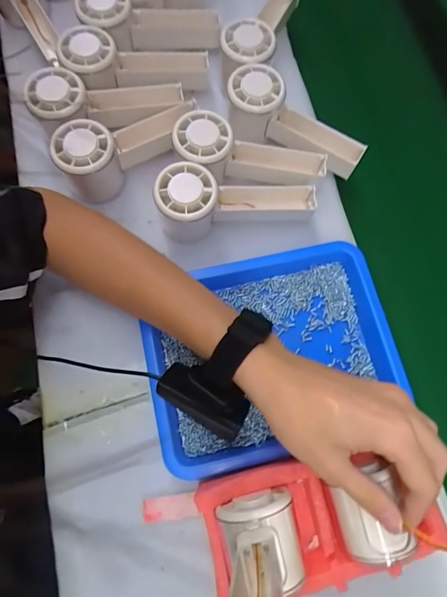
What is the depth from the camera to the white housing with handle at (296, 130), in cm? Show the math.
Edges: (228, 79), (347, 179)
Actual span parallel to the image plane ~ 16.1 cm
Apparent span = sqrt((347 - 228)**2 + (179 - 79)**2) = 155 px
Focal length ~ 370 px
Distance = focal length * actual span / apparent span = 370 * 16.1 / 155 = 38.4 cm
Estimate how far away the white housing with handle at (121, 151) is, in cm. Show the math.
Edges: (54, 131), (195, 107)
Actual span parallel to the image plane ~ 14.4 cm
Apparent span = sqrt((195 - 54)**2 + (131 - 107)**2) = 143 px
Distance = focal length * actual span / apparent span = 370 * 14.4 / 143 = 37.3 cm
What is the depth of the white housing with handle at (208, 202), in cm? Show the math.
Edges: (159, 216), (314, 185)
Actual span parallel to the image plane ~ 15.4 cm
Apparent span = sqrt((314 - 159)**2 + (216 - 185)**2) = 158 px
Distance = focal length * actual span / apparent span = 370 * 15.4 / 158 = 36.1 cm
